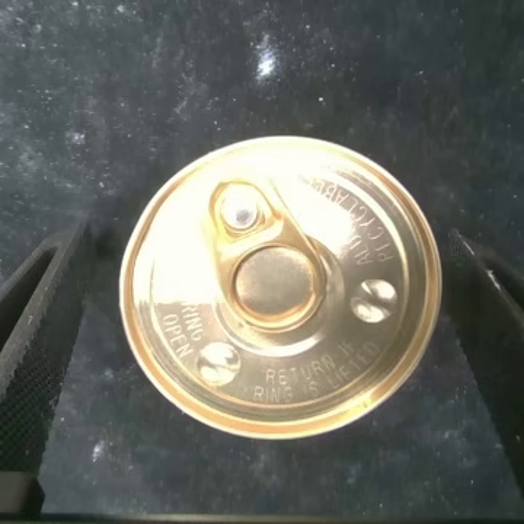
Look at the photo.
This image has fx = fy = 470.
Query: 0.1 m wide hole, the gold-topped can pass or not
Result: yes
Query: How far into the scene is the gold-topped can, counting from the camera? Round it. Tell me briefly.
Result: Somewhere near 0.10 m.
